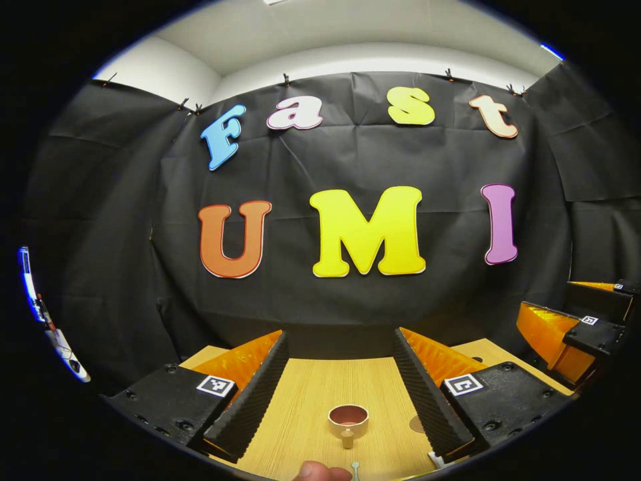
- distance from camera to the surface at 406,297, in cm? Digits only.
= 54.4
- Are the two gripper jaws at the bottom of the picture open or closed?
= The gripper jaws are open, with a wide gap between them.
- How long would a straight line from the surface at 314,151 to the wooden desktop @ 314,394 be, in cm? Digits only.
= 79.0
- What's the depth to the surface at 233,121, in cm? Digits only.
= 70.3
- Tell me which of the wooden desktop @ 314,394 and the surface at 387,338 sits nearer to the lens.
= wooden desktop @ 314,394
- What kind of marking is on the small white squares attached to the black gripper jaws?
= Black-and-white square tag patterns
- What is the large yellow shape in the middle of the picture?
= A letter M
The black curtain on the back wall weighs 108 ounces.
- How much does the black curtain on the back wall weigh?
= 108 ounces
